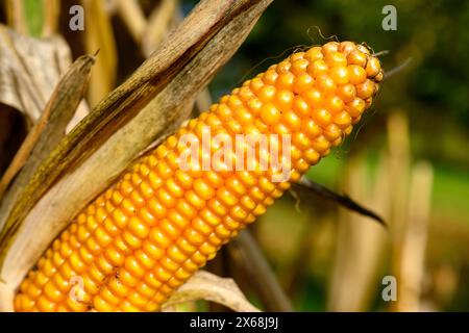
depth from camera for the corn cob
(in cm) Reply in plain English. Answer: I'd say 37.2 centimeters.
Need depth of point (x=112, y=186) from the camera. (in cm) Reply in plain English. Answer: It's about 39.7 centimeters away.
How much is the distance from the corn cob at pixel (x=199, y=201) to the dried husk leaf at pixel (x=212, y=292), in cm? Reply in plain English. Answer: Roughly 6.1 centimeters in a straight line.
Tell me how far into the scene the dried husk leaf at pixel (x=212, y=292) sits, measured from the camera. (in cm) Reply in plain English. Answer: Somewhere near 41.6 centimeters.
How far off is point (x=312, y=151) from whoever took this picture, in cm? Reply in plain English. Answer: I'd estimate 36.2 centimeters.
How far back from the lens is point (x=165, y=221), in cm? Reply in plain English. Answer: I'd estimate 37.9 centimeters.
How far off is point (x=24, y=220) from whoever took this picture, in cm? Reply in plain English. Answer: About 40.0 centimeters.
